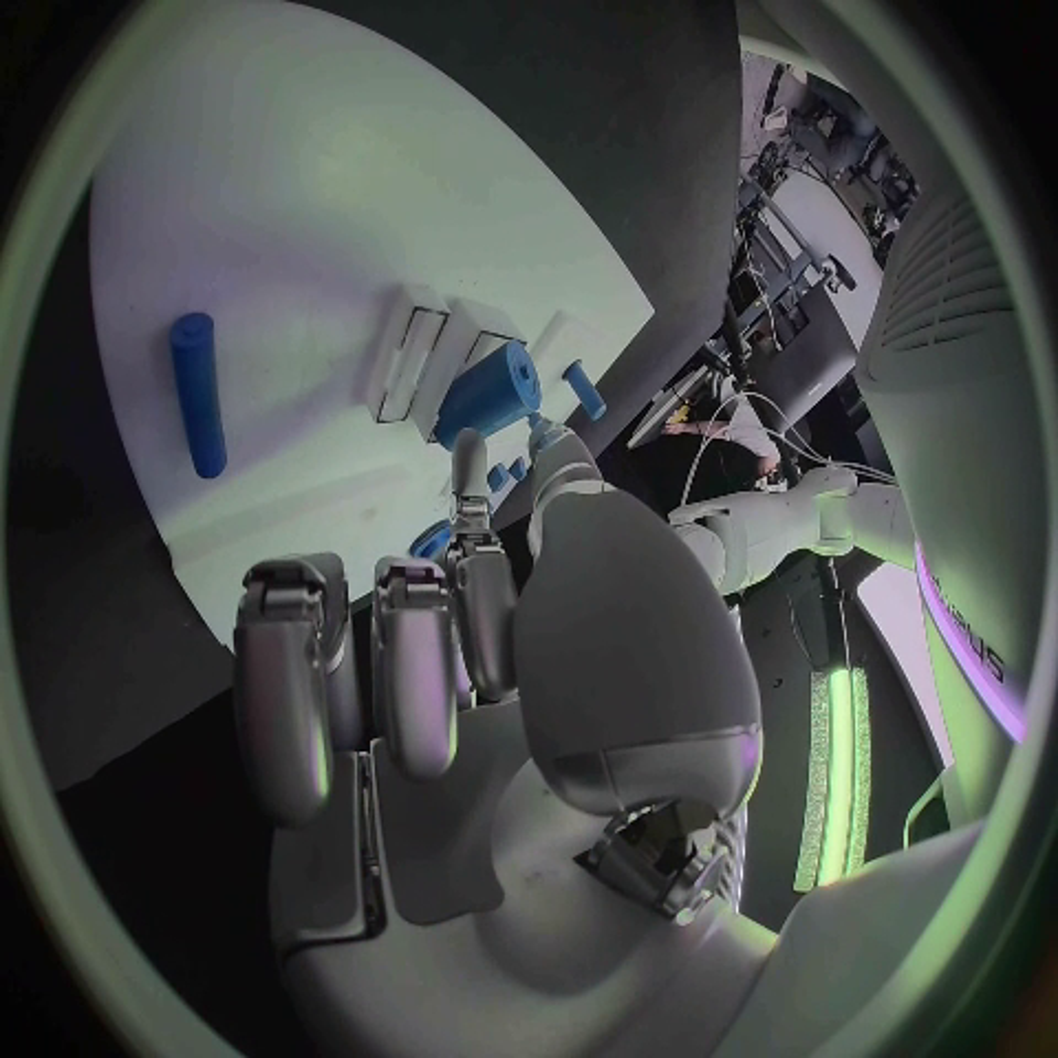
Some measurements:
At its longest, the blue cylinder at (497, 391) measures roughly 59mm.
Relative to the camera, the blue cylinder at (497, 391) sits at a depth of 139mm.
